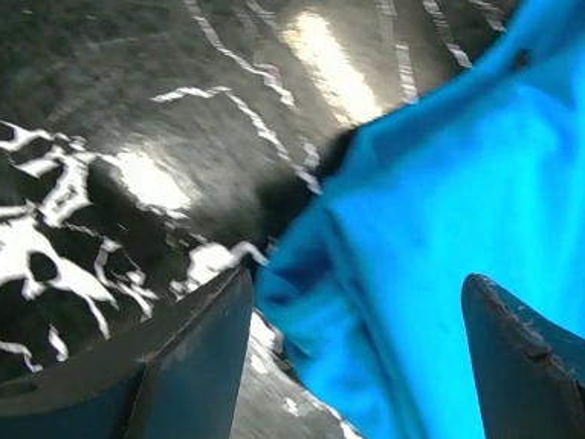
Which is further off, the point at (75, 230) or the point at (416, 66)?
point at (416, 66)

If I'm looking through this camera, how far away is the point at (452, 438)? Answer in millimeters. Number only.
191

What's the depth to the point at (297, 46)? Answer in millimeters. Number only.
187

how far is the point at (297, 46) from the point at (242, 58) in real life
Answer in millimeters. Number only.
19

How far does the point at (75, 230) sit from the point at (452, 438)? Answer in millimeters. Number only.
132

At what distance from the camera does the point at (478, 164) appear? Answer in millimeters. Number only.
186

How far into the scene is the point at (458, 253), counting from the camera? Answer in millimeters. Number only.
183

